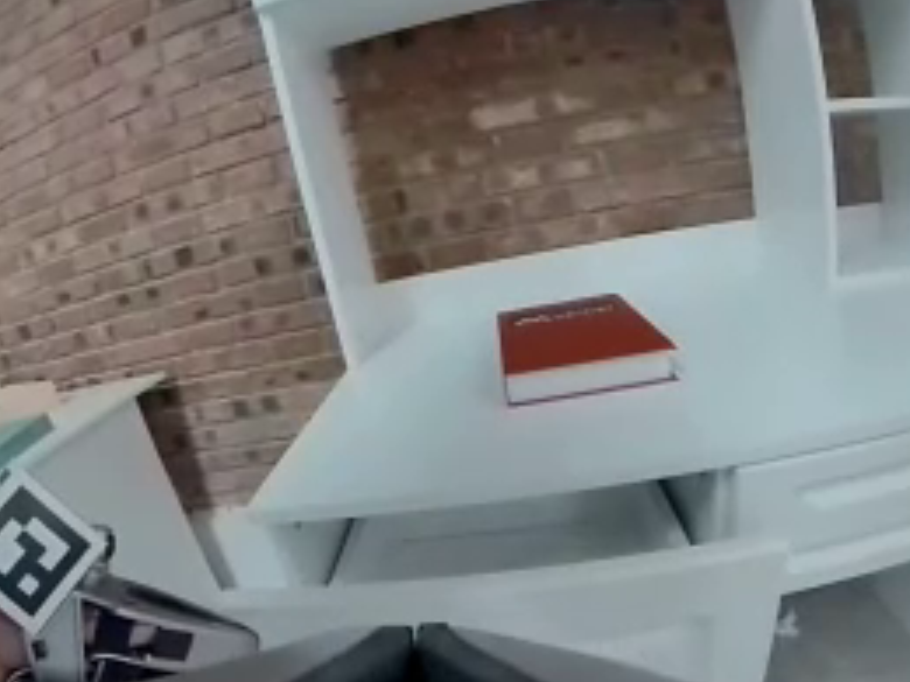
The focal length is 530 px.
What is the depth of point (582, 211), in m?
0.934
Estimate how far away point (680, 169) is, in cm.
88.2
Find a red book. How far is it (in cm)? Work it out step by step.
Location: (593, 344)
Endpoints: (503, 359), (662, 333)
Apparent size = sqrt((662 - 503)**2 + (359 - 333)**2) = 161 px
Real size ~ 17.2 cm
Depth = focal length * real size / apparent size = 530 * 17.2 / 161 = 56.6 cm
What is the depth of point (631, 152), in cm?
88.4
